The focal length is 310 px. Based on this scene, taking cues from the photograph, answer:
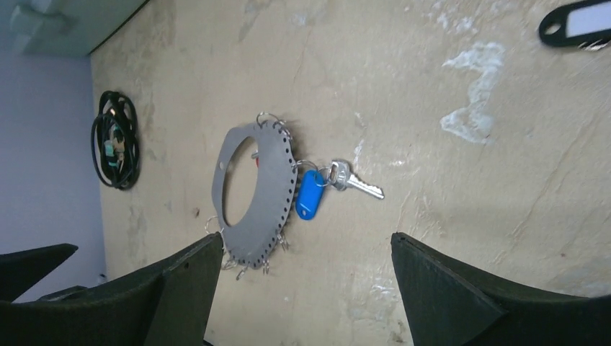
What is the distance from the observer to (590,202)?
15.5cm

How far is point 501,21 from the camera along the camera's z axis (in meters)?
0.176

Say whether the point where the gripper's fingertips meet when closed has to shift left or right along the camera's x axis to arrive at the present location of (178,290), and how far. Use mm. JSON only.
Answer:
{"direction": "left", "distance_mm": 40}

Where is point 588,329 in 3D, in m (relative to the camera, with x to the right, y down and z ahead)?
(0.042, 0.023, 0.048)

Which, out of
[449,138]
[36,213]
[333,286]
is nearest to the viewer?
[449,138]

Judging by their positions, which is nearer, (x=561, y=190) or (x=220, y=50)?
(x=561, y=190)

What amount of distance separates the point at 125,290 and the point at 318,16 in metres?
0.250

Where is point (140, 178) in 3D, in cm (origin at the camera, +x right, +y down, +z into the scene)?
(-28.8, 0.2, 52.6)

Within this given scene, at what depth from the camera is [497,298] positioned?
7.0 cm

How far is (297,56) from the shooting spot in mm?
279

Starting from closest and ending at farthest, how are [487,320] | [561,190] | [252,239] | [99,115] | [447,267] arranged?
[487,320]
[447,267]
[561,190]
[252,239]
[99,115]

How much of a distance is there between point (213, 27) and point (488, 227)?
0.347m

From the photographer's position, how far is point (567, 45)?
15.5cm

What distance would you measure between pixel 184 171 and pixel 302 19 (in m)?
0.262

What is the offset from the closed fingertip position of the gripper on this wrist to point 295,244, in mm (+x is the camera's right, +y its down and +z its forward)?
(-13, 37, 146)

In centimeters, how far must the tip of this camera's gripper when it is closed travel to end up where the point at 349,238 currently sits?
11.2

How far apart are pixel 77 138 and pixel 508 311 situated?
83.3 cm

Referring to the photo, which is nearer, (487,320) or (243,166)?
(487,320)

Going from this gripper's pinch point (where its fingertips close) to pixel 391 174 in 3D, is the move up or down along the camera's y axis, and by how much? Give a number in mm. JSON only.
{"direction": "up", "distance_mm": 28}

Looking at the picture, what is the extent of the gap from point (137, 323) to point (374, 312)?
20.2 cm

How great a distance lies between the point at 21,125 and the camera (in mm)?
613

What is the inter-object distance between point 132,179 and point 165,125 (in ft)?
0.488

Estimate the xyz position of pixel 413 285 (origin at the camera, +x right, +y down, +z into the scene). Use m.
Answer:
(0.039, 0.041, 0.119)

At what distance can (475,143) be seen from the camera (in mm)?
188

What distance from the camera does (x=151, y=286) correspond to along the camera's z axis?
3.28 inches

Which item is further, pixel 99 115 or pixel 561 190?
pixel 99 115

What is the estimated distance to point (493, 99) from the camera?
181mm
